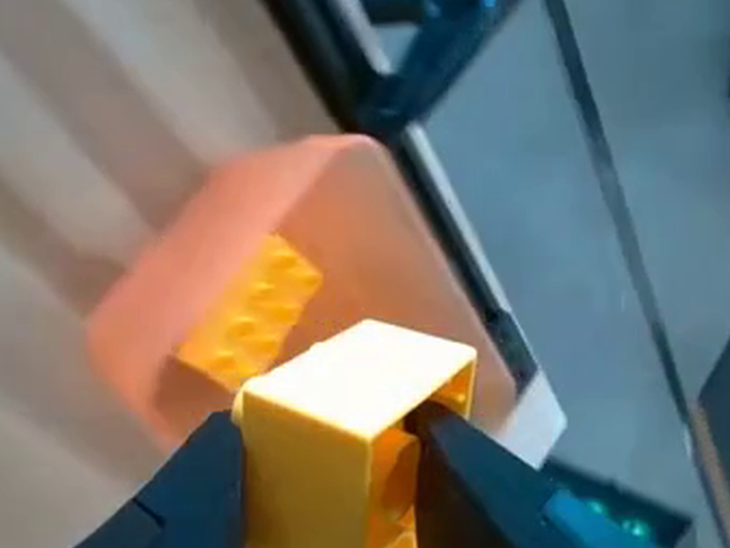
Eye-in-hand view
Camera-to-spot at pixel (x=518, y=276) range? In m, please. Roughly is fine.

2.2 metres

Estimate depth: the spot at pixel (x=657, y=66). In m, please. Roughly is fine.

2.5 metres

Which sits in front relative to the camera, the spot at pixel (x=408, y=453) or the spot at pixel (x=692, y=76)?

the spot at pixel (x=408, y=453)

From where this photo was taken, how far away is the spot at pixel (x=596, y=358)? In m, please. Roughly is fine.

2.6 metres

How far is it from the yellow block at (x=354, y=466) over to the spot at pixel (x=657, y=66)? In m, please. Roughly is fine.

2.7 metres

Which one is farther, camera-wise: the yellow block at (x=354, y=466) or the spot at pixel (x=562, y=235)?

the spot at pixel (x=562, y=235)

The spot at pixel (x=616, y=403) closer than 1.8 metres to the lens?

no

